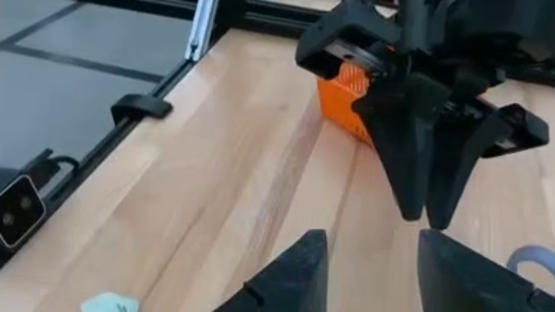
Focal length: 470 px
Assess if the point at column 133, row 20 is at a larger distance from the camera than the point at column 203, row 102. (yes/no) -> Yes
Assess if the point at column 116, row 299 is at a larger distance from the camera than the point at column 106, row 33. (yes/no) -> No
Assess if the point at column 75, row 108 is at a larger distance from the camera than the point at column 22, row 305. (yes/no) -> Yes
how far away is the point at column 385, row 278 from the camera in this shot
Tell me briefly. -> The distance between the lens and the point at column 385, row 278 is 0.35m.
